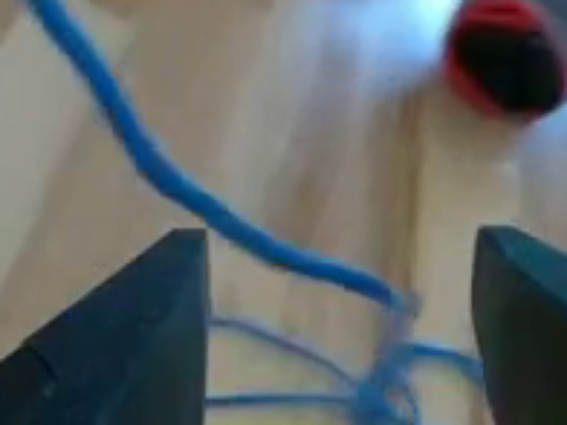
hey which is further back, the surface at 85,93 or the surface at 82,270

The surface at 85,93.

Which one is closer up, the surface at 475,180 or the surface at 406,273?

The surface at 406,273.

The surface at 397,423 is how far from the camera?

0.307 metres.

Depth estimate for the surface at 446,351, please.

0.335 metres.

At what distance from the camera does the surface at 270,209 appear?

0.336 metres.

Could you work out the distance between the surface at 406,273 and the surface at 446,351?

0.032 metres.

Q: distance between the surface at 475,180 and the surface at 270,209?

0.113 metres.

